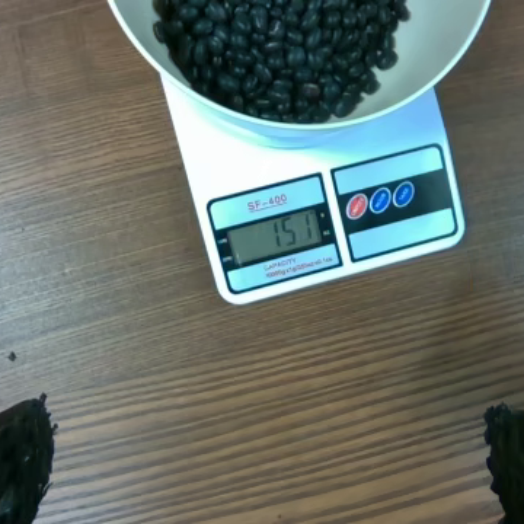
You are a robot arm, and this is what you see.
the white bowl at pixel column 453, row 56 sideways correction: 71 millimeters to the right
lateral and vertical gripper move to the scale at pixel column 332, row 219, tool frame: 29 millimeters to the right, 25 millimeters down
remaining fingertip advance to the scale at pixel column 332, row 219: 186 millimeters
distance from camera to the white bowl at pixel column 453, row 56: 194 millimeters
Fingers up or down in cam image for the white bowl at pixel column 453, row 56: Up
